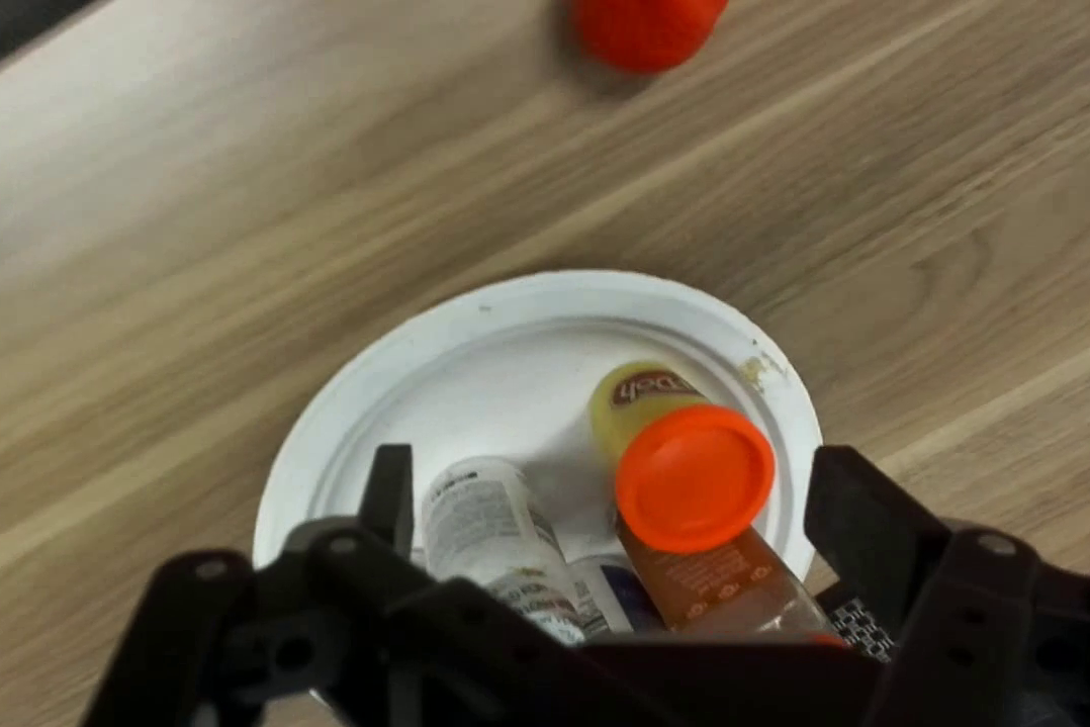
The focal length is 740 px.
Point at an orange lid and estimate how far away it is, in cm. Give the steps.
Position in the image: (697, 466)
Opposite edges: (624, 521), (764, 437)
Apparent span = √((764 − 624)² + (521 − 437)²) = 163 px
Actual span ≈ 5.0 cm
Depth = focal length × actual span / apparent span = 740 × 5.0 / 163 = 22.7 cm
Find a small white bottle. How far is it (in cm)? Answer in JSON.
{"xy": [485, 529], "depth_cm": 24.1}
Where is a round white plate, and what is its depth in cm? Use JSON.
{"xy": [472, 382], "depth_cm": 26.4}
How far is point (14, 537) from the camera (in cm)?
26.6
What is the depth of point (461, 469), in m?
0.278
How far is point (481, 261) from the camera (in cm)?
25.4
